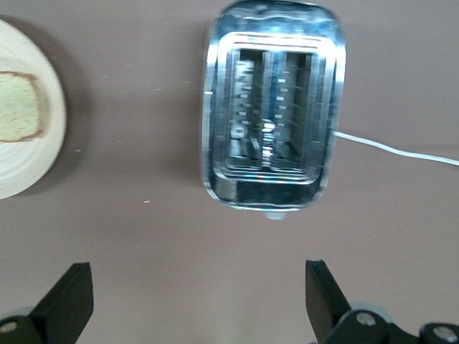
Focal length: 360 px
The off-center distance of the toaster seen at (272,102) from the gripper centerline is 7 cm to the right.
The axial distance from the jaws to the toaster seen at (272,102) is 26 cm.
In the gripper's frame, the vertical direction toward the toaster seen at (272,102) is up.
